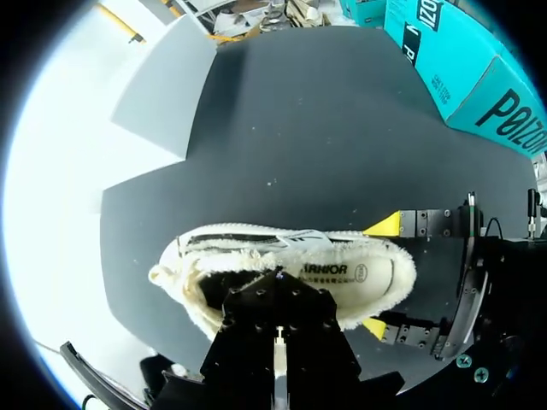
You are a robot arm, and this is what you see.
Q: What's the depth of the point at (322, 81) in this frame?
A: About 20.1 centimetres.
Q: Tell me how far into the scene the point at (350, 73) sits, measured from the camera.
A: About 19.1 centimetres.
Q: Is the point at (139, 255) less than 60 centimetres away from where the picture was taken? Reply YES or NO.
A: YES.
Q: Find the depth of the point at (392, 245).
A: About 12.3 centimetres.
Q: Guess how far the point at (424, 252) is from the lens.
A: About 14.7 centimetres.
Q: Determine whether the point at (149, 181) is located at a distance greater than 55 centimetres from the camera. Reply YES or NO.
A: NO.
